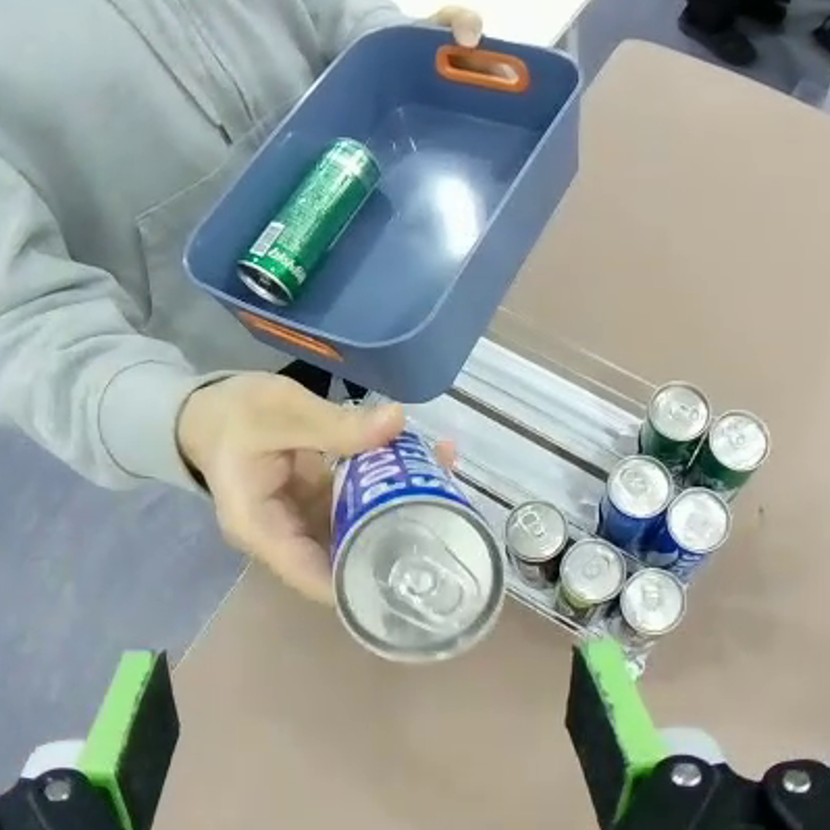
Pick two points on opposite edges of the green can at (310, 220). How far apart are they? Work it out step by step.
True size ≈ 4.6 cm
Edges: (287, 202), (335, 239)
Size in the image = √((335 − 287)² + (239 − 202)²) = 61 px
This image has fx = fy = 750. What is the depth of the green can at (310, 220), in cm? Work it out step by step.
Depth = focal length × true size / size in the image = 750 × 4.6 / 61 = 56.6 cm
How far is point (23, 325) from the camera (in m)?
0.46
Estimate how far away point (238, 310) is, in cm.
49.0
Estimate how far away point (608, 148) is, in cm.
85.8
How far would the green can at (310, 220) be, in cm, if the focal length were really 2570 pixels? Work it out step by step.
Depth = focal length × true size / size in the image = 2570 × 4.6 / 61 = 193.8 cm
